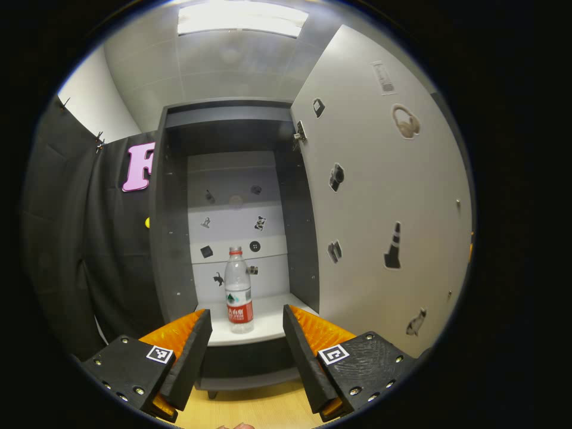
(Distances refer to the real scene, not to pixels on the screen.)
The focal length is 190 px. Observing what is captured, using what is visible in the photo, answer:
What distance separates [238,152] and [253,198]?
8.98 inches

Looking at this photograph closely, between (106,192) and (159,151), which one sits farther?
(106,192)

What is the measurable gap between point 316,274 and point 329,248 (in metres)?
0.115

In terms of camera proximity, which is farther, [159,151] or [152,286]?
[152,286]

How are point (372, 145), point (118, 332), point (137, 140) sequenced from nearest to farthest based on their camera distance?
point (372, 145) < point (118, 332) < point (137, 140)

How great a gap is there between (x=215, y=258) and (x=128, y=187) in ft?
2.130

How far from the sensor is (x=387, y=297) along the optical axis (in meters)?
0.219

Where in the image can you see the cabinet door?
[379,196]

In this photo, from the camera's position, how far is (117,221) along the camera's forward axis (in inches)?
25.48

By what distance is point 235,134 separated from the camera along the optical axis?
0.542m

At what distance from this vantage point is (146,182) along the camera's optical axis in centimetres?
74.9

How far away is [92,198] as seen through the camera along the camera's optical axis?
630 millimetres

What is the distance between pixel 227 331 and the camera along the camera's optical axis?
360 mm

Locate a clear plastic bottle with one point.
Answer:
(239, 292)

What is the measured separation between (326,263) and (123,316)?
1.015 meters

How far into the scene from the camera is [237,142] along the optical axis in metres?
0.599

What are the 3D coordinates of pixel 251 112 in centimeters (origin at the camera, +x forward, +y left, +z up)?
(46.2, 8.3, 33.2)

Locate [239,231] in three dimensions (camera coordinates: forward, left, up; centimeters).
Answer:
(68.0, 16.9, -7.2)

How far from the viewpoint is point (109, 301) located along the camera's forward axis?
530 millimetres

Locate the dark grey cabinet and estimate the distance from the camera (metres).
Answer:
[171,238], 0.432 metres
